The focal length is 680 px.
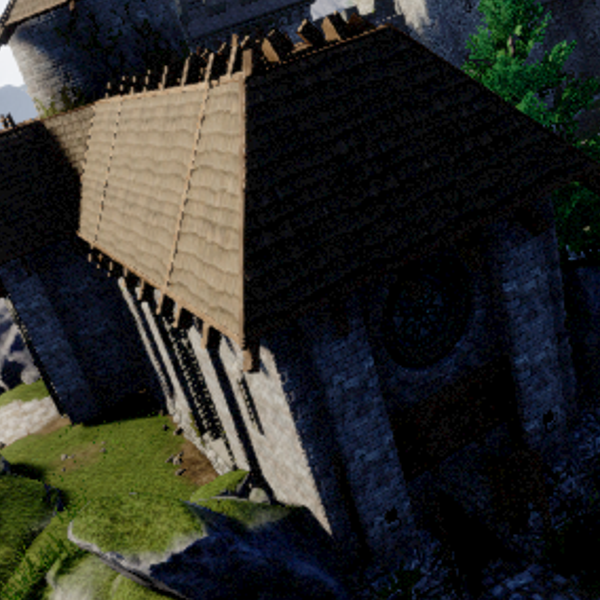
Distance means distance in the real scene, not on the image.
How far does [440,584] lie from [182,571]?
5.11 metres

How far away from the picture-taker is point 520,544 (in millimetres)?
14255

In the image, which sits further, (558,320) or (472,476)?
(472,476)

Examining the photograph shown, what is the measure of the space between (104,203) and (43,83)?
19.3ft

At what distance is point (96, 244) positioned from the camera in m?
17.3

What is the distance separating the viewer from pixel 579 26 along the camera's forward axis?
63473 mm

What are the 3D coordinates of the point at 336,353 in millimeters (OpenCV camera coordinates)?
(533, 869, 10762)

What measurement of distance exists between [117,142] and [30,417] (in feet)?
37.9

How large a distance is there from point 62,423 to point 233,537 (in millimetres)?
13198

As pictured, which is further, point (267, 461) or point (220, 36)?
point (220, 36)

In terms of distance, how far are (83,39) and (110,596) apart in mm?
15314

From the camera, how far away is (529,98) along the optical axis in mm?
14641

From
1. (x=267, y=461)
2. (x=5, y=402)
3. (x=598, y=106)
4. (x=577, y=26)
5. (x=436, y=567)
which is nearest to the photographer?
(x=436, y=567)

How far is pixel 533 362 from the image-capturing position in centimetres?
1302

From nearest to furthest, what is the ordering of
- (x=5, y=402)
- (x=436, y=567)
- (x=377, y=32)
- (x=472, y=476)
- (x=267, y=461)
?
(x=377, y=32)
(x=436, y=567)
(x=267, y=461)
(x=472, y=476)
(x=5, y=402)

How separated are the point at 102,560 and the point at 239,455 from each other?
3.94 metres

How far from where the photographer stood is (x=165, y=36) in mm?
20808

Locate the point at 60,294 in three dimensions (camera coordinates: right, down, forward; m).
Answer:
(-7.49, -0.14, 20.32)

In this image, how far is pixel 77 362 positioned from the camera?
20.8 meters

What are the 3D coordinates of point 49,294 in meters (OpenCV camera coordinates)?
(-7.76, -0.14, 20.15)

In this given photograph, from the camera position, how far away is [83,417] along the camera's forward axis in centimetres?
2131

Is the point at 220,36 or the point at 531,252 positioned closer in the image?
the point at 531,252

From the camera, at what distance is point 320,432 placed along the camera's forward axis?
11.2 meters
